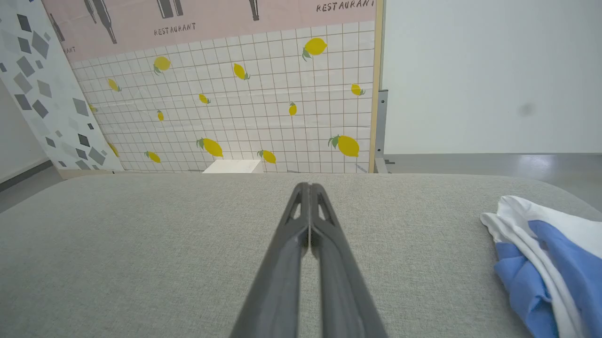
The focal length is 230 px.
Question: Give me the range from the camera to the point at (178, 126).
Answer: 101.3 centimeters.

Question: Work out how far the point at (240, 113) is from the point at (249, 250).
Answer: 75.0 centimeters.

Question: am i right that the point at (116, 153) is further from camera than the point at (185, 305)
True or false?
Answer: True.

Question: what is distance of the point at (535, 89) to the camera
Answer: 83.6 centimeters.

